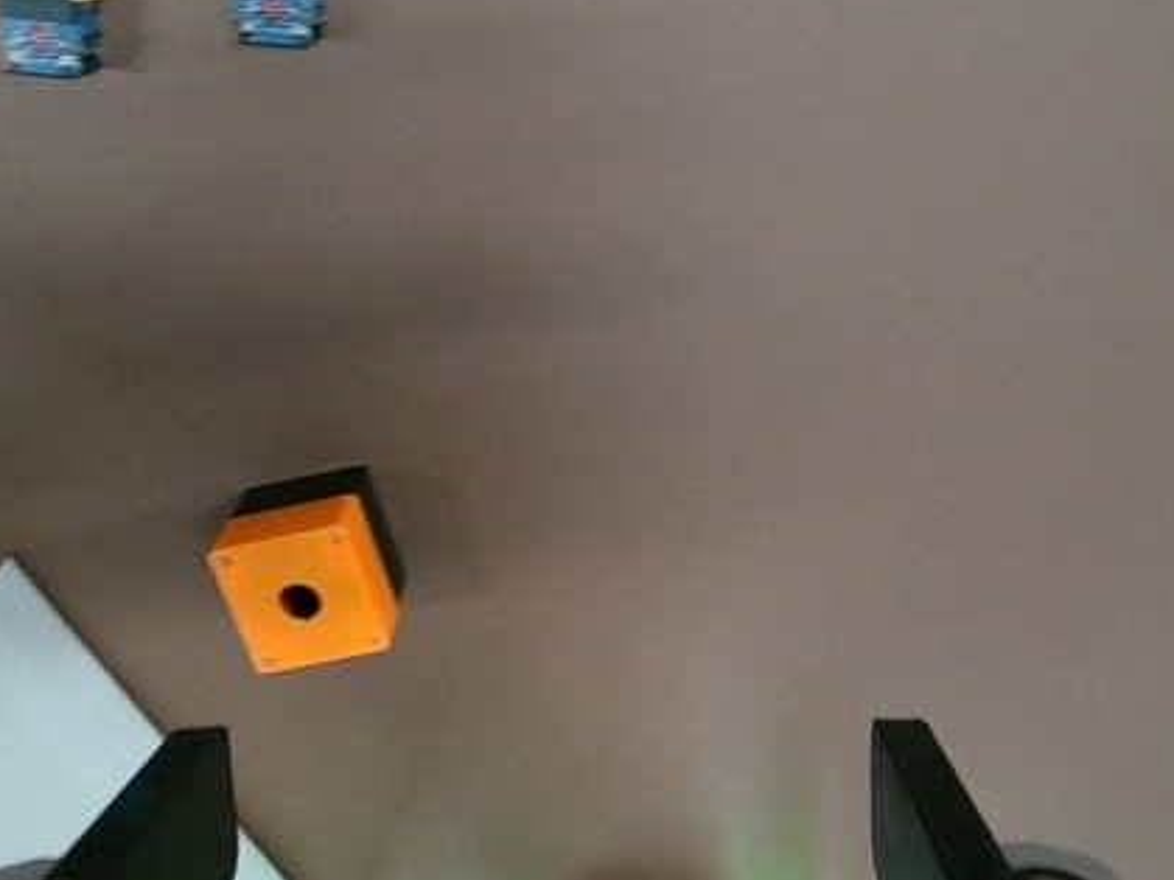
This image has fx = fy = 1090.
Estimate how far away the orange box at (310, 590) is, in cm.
58.1
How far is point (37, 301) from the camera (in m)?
0.554
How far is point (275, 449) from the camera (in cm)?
59.0
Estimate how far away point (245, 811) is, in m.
0.687
